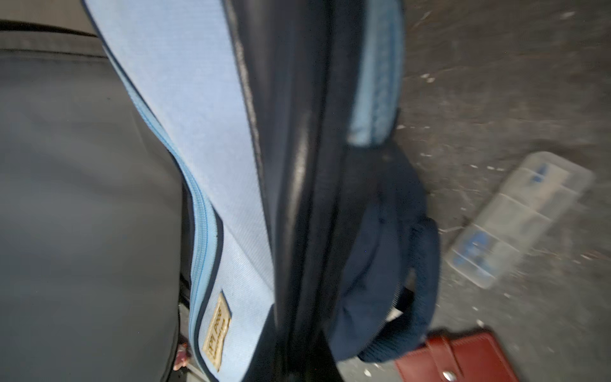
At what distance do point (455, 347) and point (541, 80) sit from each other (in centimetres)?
26.2

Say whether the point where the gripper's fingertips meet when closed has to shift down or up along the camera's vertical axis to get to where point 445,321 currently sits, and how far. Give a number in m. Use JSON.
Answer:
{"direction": "down", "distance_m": 0.086}

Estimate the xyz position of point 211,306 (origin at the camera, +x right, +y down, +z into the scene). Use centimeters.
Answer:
(-5.5, 7.4, 14.7)

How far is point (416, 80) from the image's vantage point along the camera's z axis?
0.23 m

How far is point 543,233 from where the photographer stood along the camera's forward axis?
202 millimetres

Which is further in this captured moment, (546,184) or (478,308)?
(478,308)

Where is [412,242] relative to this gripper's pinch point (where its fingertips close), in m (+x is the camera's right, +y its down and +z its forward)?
(0.106, -0.008, 0.094)

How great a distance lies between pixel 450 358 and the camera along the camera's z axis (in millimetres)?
233

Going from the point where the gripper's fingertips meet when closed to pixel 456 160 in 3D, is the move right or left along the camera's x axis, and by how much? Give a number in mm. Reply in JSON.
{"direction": "right", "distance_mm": 173}

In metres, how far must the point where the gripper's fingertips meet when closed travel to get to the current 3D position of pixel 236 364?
0.09

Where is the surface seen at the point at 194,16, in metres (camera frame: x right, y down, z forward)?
(-0.026, -0.042, 0.056)

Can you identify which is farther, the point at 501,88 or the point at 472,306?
the point at 472,306

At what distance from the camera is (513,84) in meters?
0.20

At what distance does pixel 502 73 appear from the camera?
20.7cm

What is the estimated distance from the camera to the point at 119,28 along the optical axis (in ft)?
0.22

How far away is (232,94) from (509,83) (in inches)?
10.87

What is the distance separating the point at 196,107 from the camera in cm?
6.7

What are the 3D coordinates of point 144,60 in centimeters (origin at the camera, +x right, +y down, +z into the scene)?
(-4.7, -3.8, 6.7)

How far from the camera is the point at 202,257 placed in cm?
13.6

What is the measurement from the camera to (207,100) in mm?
65

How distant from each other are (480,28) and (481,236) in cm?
19.3

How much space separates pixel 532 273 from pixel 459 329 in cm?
8.7

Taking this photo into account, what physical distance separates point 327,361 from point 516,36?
0.30 m

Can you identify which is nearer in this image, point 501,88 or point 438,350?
point 501,88

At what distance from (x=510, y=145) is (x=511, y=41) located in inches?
3.57
